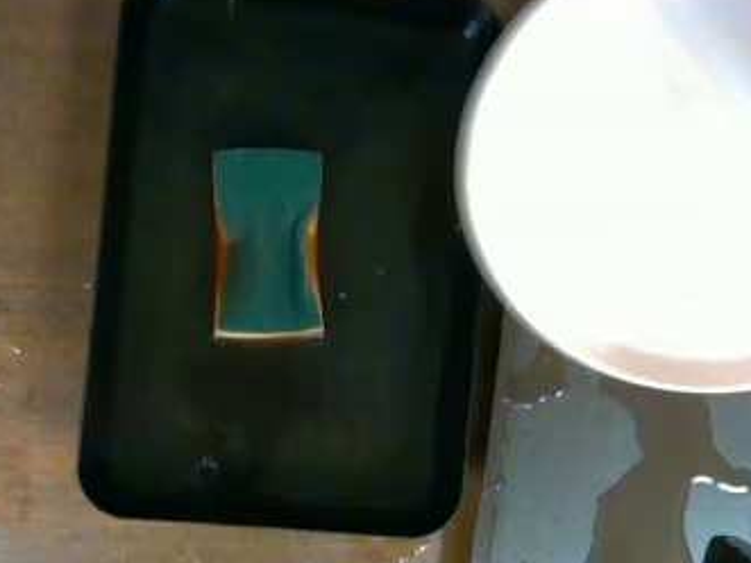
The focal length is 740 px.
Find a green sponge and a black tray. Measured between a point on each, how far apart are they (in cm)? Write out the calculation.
Green sponge: pixel (268, 180), depth ≈ 36.8 cm
Black tray: pixel (302, 434), depth ≈ 39.8 cm
Difference across the image ≈ 13.2 cm
Depth difference = 39.8 - 36.8 = 3.0 cm
Total distance = sqrt(difference across the image^2 + depth difference^2) = sqrt(13.2^2 + 3.0^2) = 13.5 cm
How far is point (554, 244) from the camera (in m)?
0.310
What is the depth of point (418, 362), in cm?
40.4
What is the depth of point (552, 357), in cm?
41.1
